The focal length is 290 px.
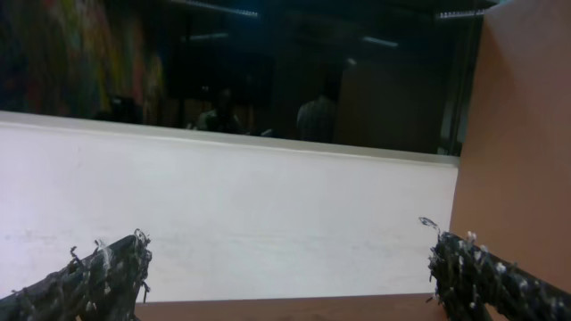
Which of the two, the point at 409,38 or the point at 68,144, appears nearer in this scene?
the point at 68,144

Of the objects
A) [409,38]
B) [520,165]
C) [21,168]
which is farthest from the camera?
[409,38]

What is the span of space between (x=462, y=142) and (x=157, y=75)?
2.540ft

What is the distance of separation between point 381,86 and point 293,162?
31.0 centimetres

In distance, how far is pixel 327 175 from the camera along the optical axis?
26.70 inches

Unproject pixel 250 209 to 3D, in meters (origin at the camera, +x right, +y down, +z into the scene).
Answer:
(-0.073, 0.111, 0.646)

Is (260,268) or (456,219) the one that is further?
(456,219)

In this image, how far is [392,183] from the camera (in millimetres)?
720

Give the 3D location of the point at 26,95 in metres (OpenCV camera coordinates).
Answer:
(-0.497, -0.123, 0.556)

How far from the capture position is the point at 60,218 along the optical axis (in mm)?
560

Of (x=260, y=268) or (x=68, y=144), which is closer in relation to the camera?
(x=68, y=144)

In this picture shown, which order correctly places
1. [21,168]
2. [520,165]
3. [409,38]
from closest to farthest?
1. [21,168]
2. [520,165]
3. [409,38]

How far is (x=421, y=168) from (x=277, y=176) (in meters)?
0.377

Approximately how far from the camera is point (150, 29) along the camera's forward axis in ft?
1.952

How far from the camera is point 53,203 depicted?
0.554m

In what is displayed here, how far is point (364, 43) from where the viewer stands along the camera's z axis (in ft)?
2.342

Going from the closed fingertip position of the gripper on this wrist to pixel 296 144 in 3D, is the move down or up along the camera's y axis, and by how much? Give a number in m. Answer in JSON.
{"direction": "up", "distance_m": 0.070}

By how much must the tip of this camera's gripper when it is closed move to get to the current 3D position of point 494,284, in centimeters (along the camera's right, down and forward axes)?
(5.0, -0.5, -2.8)

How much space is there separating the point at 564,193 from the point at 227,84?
2.297 ft

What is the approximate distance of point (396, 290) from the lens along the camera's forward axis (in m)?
0.768

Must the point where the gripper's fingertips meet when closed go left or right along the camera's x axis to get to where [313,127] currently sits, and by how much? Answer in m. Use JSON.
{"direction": "right", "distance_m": 0.075}

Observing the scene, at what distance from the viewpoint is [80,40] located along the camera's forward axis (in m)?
0.567

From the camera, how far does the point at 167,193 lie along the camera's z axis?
60.0 cm

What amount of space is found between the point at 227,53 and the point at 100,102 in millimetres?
283

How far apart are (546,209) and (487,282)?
68.5 cm

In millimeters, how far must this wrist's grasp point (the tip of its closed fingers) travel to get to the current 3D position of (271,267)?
621

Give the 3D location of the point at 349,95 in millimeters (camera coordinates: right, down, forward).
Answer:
(165, -158, 720)
